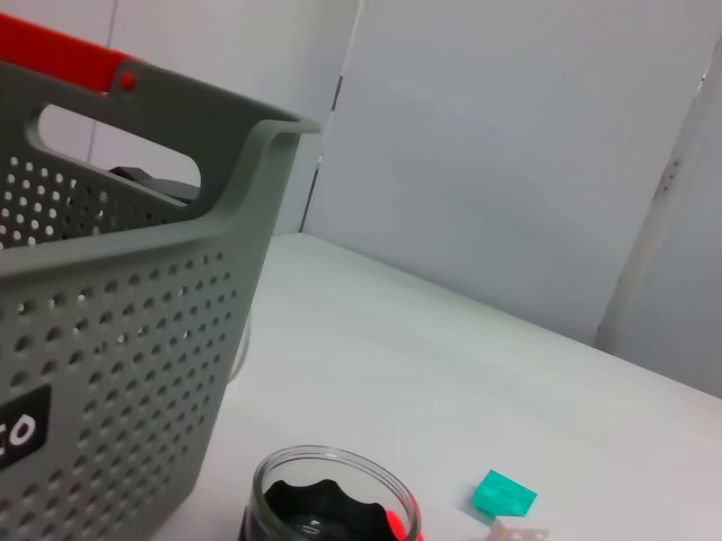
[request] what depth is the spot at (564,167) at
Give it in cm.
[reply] Roughly 79.5 cm from the viewpoint.
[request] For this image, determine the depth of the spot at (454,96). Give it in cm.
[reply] Around 81.4 cm.
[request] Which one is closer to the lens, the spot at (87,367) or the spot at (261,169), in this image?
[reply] Should be the spot at (87,367).
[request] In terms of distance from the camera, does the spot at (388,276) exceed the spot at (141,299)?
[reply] yep
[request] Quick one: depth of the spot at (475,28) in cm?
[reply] Around 79.2 cm.
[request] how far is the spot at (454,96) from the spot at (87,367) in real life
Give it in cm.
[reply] Somewhere around 68.3 cm.
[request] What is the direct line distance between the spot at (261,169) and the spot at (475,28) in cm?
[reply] About 62.5 cm, straight-line.
